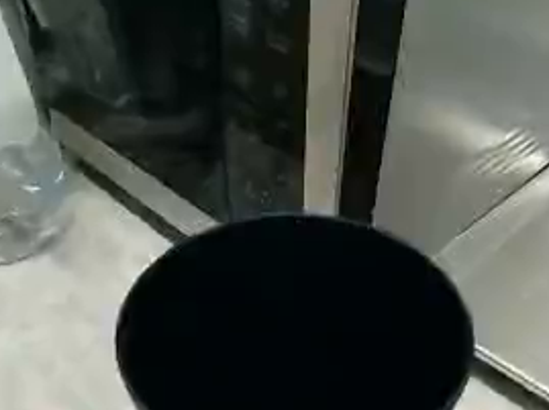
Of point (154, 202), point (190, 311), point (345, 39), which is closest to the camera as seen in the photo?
point (190, 311)

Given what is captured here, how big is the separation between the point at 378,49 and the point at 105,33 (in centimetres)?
21.0

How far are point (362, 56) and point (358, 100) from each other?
1.7cm

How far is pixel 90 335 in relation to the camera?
331mm

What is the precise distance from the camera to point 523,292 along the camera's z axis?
1.144 feet

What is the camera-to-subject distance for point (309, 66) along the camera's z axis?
0.217 m

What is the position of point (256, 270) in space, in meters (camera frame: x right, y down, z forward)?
(-0.006, 0.023, 0.169)

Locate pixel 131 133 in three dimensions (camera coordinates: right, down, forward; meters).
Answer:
(-0.103, -0.048, 0.375)

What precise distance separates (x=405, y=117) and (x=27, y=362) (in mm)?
279

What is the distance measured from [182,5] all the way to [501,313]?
273 mm

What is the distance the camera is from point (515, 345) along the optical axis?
0.996ft

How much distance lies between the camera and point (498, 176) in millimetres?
368

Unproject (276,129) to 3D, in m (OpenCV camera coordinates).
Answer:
(0.001, -0.034, 0.249)

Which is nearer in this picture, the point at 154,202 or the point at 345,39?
the point at 345,39

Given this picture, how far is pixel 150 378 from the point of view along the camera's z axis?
13.5 centimetres

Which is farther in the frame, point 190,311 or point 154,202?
point 154,202

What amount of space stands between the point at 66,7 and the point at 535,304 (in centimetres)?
38.4

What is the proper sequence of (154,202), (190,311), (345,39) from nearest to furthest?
(190,311) → (345,39) → (154,202)

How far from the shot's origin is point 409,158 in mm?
255

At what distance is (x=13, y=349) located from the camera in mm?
323

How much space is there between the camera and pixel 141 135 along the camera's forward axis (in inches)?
14.34

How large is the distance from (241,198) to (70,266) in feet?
0.593
